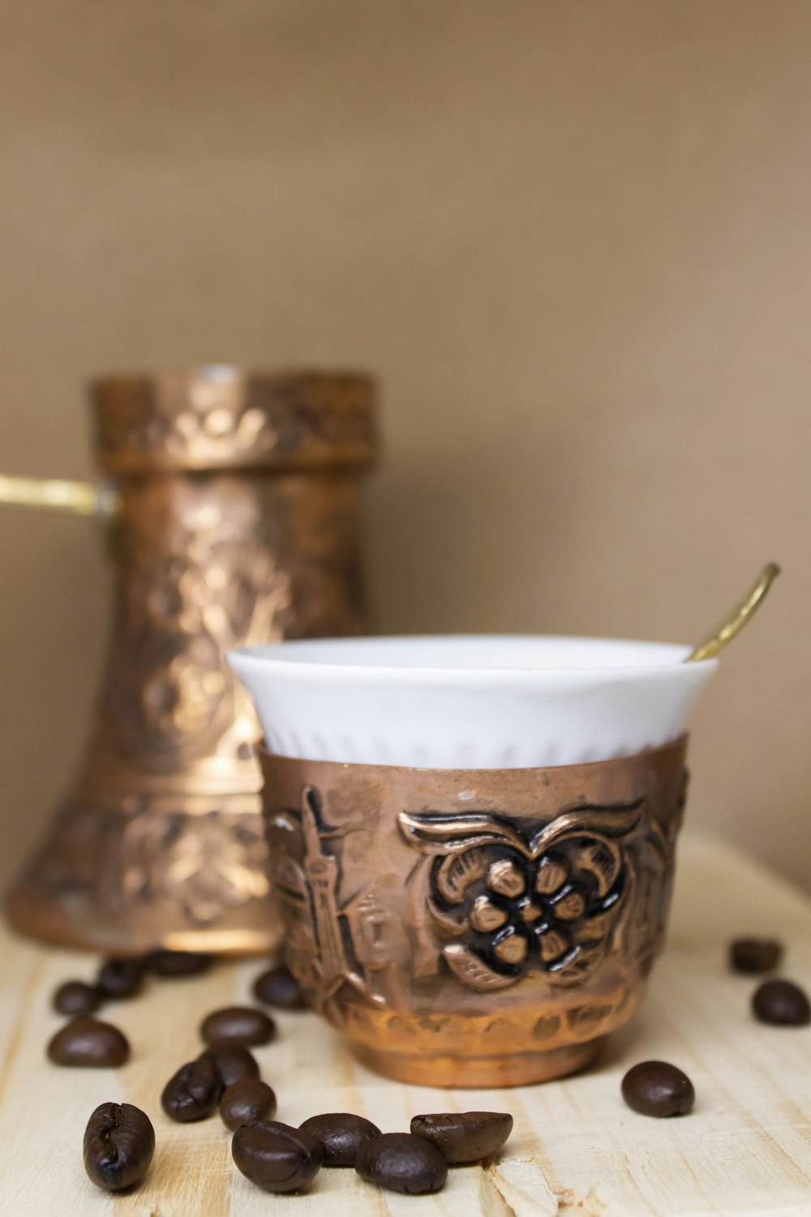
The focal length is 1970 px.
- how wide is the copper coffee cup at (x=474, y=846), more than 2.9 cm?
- Yes
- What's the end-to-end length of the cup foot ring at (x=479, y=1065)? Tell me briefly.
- 3.1 cm, roughly.
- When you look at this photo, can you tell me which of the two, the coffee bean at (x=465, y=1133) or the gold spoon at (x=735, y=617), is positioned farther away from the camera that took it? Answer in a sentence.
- The gold spoon is more distant.
